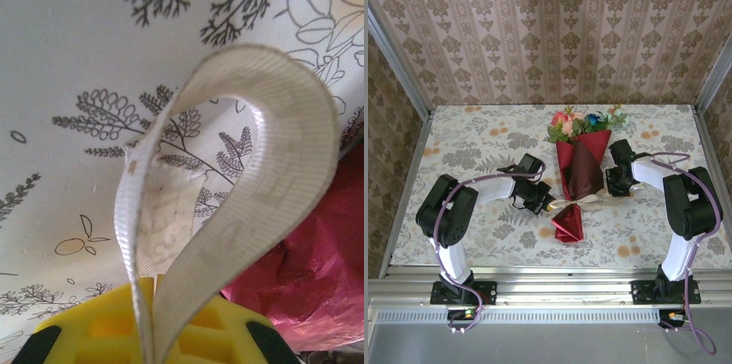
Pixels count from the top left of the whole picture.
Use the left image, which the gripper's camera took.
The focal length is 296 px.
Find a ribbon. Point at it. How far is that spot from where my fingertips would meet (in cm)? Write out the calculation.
Where the fingertips would meet: pixel (153, 290), depth: about 9.4 cm
Ribbon: pixel (281, 151), depth: about 6.6 cm
Ahead = object depth - fingertip depth = 6.6 - 9.4 = -2.8 cm
Right of the fingertips: about 2.8 cm
Down from the fingertips: about -4.1 cm
Total distance = sqrt(ahead^2 + right^2 + down^2) = sqrt((-2.8)^2 + 2.8^2 + (-4.1)^2) = 5.7 cm
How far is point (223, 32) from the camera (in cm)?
5.3
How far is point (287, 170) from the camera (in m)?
0.064
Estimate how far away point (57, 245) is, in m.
0.079
